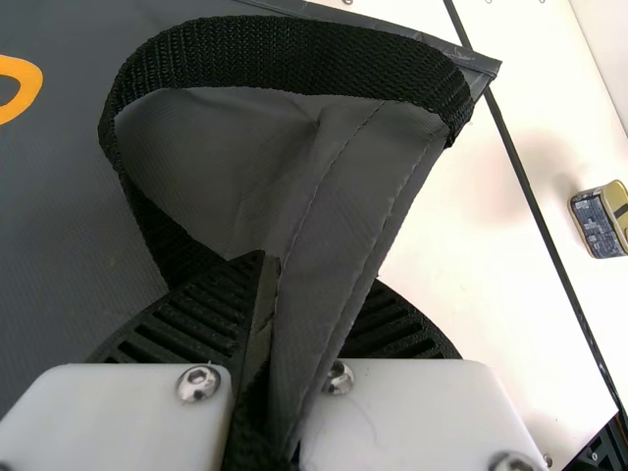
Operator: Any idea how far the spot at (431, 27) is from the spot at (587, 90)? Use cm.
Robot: About 30.4cm, straight-line.
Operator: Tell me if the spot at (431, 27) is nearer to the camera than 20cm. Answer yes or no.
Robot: No.
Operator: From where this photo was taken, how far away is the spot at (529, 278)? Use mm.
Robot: 444mm or so.
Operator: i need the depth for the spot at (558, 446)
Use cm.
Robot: The spot at (558, 446) sits about 39.7cm away.
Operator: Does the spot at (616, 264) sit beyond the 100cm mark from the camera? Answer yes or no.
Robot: No.
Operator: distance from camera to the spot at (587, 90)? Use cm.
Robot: 59.2cm or so.
